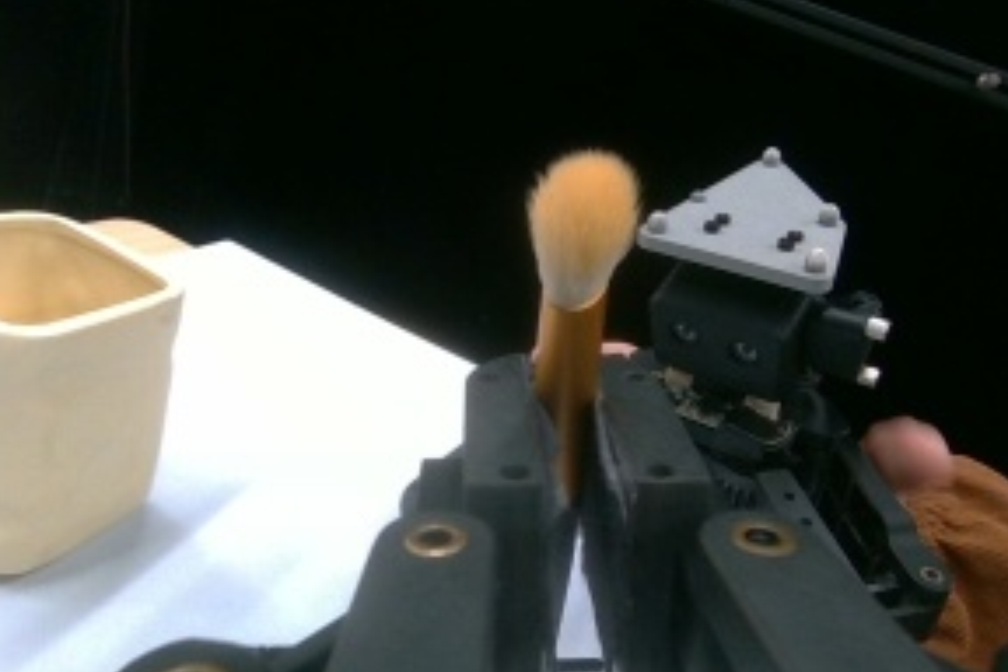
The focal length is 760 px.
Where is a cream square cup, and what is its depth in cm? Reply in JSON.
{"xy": [15, 397], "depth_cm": 24.1}
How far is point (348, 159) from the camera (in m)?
1.22
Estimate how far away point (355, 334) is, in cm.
55.9
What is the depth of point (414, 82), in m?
1.14
